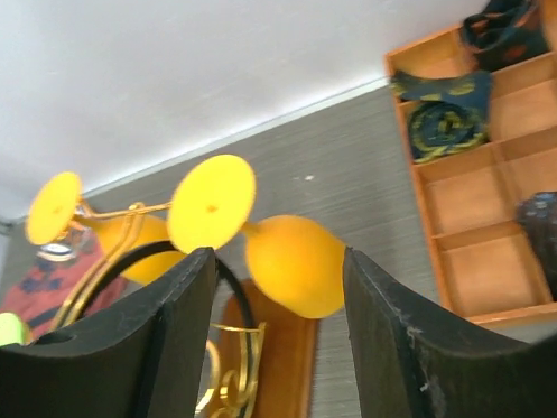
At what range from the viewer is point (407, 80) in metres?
0.538

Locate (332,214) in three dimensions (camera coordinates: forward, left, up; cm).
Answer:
(56.5, -6.9, -0.7)

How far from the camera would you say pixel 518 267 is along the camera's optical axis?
43.0cm

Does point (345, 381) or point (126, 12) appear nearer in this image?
point (345, 381)

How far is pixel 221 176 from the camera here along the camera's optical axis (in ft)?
1.022

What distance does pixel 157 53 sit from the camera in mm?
572

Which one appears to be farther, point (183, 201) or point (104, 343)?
point (183, 201)

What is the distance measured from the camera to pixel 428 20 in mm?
536

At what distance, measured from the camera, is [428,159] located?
472 mm

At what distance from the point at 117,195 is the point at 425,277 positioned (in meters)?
0.570

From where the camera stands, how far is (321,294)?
0.370 meters

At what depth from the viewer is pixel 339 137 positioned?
0.605 metres

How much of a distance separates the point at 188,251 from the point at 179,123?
451mm

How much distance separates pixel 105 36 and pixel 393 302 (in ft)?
1.841

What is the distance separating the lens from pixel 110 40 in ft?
1.807

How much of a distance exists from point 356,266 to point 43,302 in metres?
0.764

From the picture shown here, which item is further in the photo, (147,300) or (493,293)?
(493,293)

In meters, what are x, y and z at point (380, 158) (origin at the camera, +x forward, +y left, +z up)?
(0.559, -0.130, 0.064)

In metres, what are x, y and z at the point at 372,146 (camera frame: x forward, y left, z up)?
(0.573, -0.123, 0.082)

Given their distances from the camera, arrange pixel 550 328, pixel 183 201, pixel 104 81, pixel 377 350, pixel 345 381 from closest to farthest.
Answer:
pixel 377 350 → pixel 183 201 → pixel 550 328 → pixel 345 381 → pixel 104 81

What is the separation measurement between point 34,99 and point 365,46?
18.88 inches

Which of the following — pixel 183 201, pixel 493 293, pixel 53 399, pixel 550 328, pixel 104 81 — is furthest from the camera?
pixel 104 81

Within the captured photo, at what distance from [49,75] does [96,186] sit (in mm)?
296
